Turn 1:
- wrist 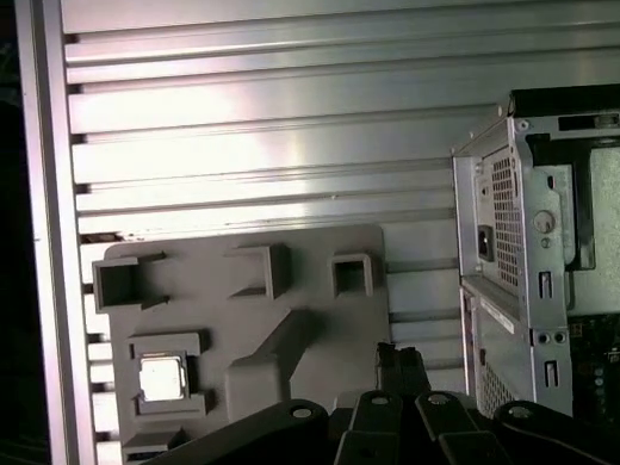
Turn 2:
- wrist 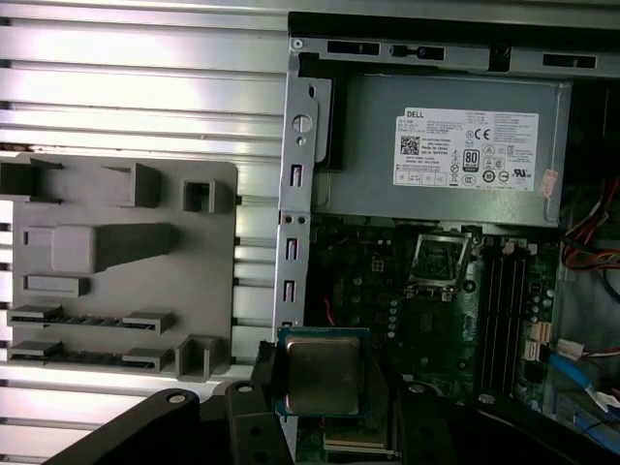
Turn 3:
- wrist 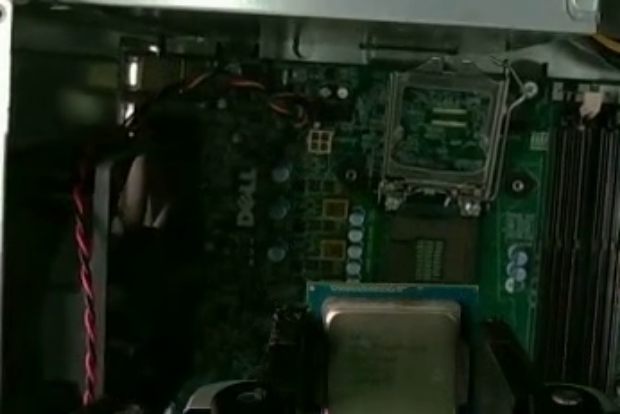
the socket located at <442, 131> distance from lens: 317 millimetres
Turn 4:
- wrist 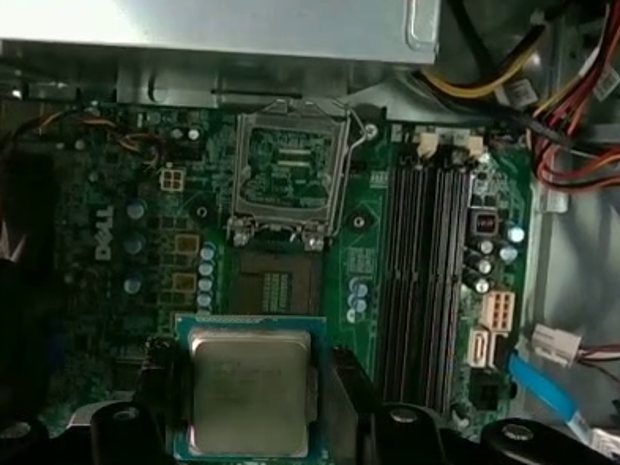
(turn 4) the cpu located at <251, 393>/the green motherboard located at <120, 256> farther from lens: the green motherboard
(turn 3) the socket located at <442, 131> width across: 50 millimetres
